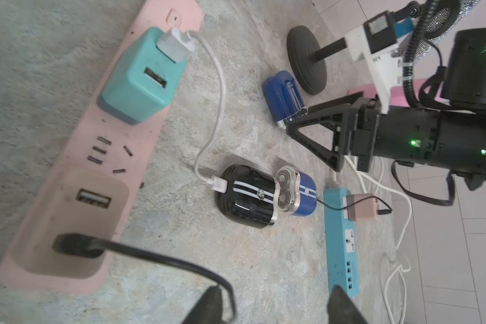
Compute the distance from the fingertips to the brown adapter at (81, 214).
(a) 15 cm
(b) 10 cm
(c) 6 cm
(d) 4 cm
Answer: b
